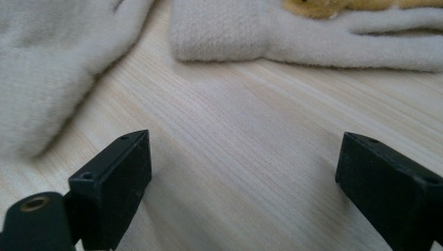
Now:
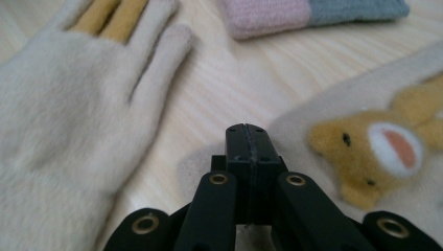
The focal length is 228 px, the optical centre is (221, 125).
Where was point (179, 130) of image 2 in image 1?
[160, 35]
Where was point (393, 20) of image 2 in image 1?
out of view
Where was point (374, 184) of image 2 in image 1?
moved
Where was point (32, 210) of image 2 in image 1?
[17, 72]
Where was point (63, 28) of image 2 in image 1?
out of view
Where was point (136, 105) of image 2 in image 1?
[120, 13]
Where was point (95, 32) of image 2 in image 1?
out of view
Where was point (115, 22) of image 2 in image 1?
out of view
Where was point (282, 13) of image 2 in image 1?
out of view
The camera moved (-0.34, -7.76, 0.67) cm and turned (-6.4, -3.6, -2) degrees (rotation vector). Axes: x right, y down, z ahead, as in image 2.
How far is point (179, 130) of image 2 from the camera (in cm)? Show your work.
In image 1: (160, 35)
Lens distortion: small
With the camera's turn undone = (160, 35) rotated by (6.4, 3.6, 2) degrees = (176, 4)
Disparity in y = 4 − 130 = -126 px
Pixels from centre = 4 − 125 = -121 px
Depth = (focal length × move down − pixels from centre × move ahead) ÷ disparity = (228 × (-7.76) − (-121) × 0.67) ÷ (-126) = (-1769.28 − (-81.07)) ÷ (-126) = -1688.21 ÷ (-126) = 13.4 cm
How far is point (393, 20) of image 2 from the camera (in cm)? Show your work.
In image 1: out of view, so can't triangulate
Depth by eye ≈ 15.5 cm
